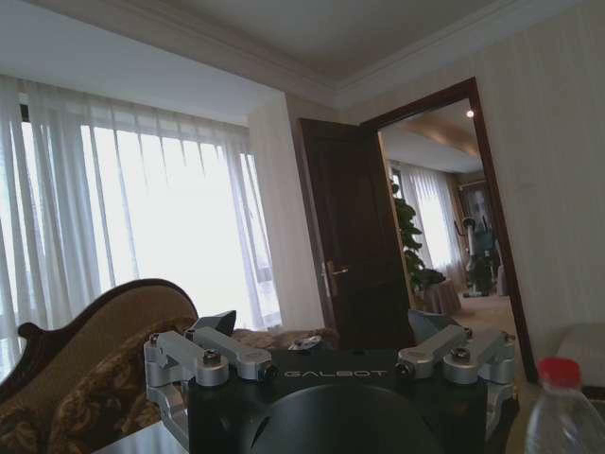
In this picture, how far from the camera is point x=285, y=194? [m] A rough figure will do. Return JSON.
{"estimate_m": 2.7}

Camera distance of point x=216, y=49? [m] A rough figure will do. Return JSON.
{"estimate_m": 2.2}

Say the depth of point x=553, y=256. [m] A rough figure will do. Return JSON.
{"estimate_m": 2.3}

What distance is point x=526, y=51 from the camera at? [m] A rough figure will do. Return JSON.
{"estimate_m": 2.3}

